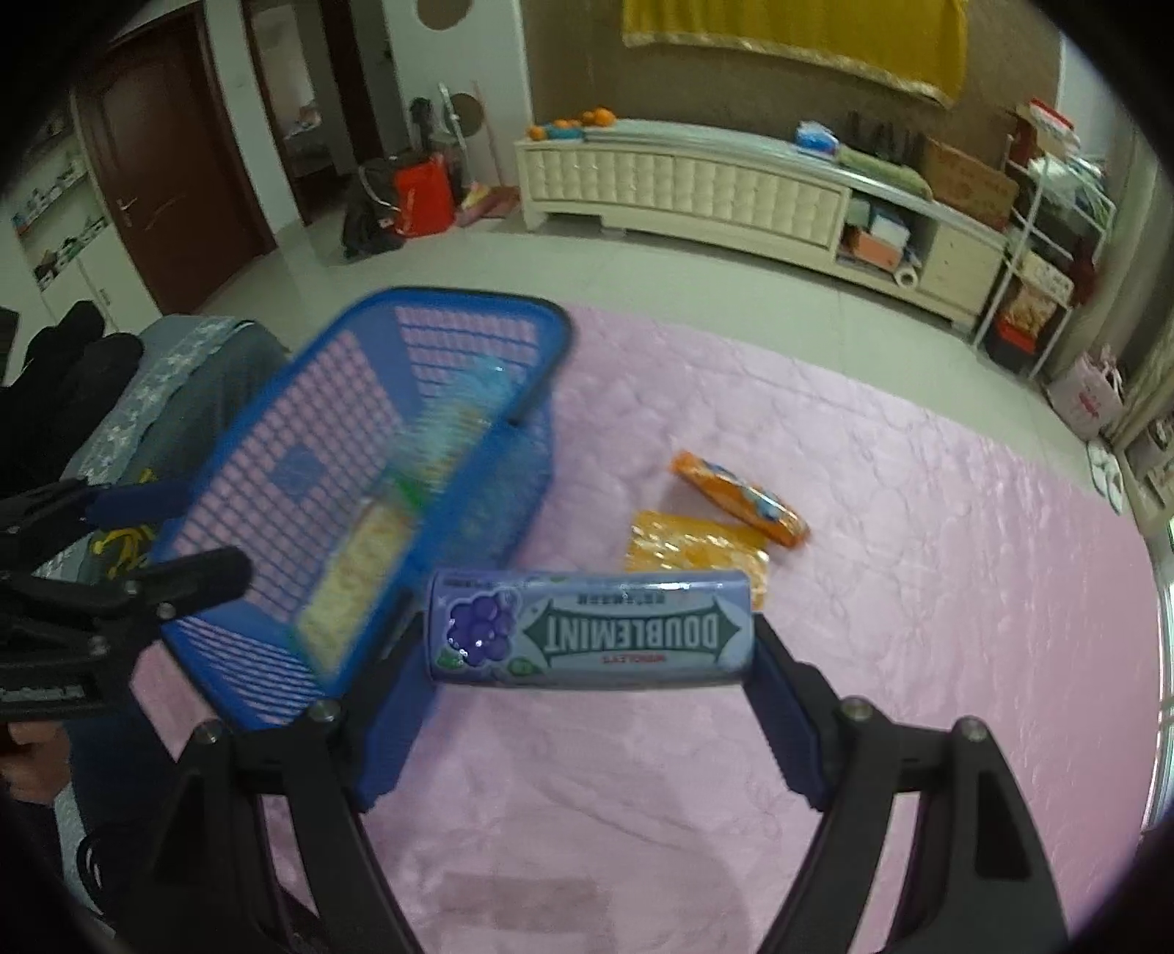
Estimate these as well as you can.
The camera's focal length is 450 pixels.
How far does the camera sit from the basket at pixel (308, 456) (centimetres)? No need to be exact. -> Roughly 26 cm.
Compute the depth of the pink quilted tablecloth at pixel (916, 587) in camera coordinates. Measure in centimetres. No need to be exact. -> Around 27 cm.
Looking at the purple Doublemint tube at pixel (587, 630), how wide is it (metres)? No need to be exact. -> Best guess: 0.03 m.
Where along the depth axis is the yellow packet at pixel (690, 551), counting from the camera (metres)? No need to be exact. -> 0.30 m from the camera.
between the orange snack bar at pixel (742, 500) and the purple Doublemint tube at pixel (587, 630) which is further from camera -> The orange snack bar, I'd say.
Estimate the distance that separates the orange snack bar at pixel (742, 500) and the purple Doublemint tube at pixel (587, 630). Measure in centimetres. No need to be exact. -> The distance is about 22 cm.
